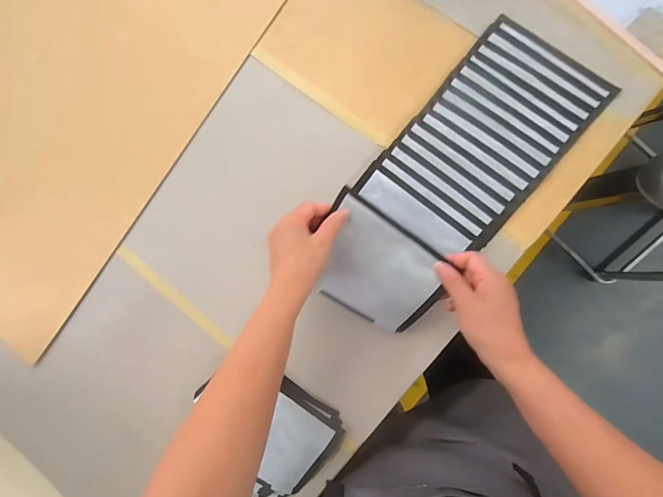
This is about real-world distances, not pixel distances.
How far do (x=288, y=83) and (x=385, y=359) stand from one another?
0.40 meters

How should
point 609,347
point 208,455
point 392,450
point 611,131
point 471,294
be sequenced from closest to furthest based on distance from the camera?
point 208,455 < point 471,294 < point 611,131 < point 392,450 < point 609,347

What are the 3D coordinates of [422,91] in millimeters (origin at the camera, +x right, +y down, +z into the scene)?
(119, -205, 478)

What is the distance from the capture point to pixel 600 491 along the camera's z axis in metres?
0.29

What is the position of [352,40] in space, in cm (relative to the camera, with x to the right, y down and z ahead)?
(2.9, -28.2, 49.1)

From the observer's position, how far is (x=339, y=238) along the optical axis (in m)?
0.46

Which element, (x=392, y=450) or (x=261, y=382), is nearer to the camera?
(x=261, y=382)

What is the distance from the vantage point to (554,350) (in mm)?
1243

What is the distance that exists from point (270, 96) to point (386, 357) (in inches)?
15.39

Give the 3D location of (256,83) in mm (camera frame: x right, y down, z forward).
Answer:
(-104, -230, 505)

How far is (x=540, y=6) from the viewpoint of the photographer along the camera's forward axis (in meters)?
0.45

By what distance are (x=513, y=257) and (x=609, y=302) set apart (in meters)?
0.88

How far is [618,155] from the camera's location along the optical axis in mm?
1079

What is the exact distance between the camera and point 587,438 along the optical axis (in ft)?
1.00

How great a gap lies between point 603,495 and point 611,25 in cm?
49.9

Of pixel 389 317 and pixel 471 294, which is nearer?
pixel 471 294

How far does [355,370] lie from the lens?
49.9cm

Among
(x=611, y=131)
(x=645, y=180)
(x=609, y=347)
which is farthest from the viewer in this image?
(x=609, y=347)

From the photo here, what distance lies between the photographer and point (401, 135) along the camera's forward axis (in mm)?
480

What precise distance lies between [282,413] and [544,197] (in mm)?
446

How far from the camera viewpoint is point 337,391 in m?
0.50

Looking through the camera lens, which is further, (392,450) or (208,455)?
(392,450)

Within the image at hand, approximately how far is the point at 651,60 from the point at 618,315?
94.7 centimetres
